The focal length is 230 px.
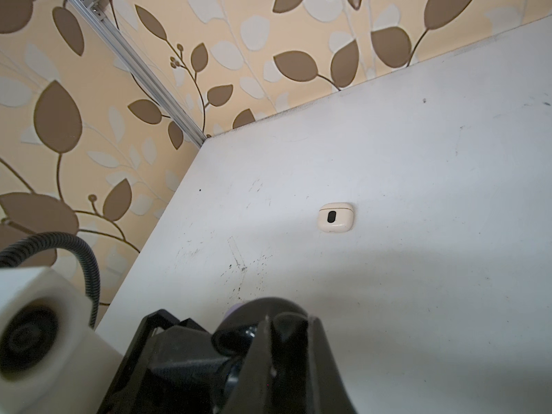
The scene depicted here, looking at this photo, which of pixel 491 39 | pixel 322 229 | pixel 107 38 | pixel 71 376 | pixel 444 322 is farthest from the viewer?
pixel 107 38

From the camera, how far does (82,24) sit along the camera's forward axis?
599mm

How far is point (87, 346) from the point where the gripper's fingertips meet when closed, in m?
0.093

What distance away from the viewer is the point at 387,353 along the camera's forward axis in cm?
23.6

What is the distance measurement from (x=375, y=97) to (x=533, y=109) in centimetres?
25.5

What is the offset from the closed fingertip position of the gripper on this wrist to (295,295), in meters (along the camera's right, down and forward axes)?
(0.025, 0.067, 0.229)

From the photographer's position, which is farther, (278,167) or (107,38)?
(107,38)

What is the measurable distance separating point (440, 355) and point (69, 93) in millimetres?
822

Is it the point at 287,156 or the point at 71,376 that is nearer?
the point at 71,376

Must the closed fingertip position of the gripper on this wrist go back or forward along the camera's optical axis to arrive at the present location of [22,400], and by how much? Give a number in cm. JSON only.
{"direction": "back", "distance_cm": 2.2}

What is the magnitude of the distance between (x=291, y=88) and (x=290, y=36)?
118mm

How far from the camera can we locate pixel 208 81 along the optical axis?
685mm

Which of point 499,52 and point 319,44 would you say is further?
point 319,44

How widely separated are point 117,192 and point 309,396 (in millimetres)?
709

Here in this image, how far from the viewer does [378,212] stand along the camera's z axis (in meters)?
0.330

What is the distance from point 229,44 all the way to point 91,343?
2.135 feet

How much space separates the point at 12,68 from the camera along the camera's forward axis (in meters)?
0.492

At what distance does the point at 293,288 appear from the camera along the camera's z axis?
13.03 inches

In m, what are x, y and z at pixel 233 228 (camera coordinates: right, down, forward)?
(-0.083, 0.039, 0.471)

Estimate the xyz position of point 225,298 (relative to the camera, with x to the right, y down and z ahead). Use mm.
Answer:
(-79, 137, 382)

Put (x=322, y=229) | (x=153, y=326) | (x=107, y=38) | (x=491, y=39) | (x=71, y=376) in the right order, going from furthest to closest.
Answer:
(x=107, y=38) → (x=491, y=39) → (x=322, y=229) → (x=153, y=326) → (x=71, y=376)

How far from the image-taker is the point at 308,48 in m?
0.545

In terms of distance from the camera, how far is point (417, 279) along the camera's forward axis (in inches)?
10.18

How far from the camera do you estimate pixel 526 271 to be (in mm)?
215

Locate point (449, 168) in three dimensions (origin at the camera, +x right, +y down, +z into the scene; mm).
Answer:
(244, -50, 312)

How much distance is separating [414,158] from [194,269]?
43.0cm

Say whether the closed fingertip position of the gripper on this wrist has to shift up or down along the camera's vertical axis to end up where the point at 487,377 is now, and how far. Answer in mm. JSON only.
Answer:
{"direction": "down", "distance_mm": 90}
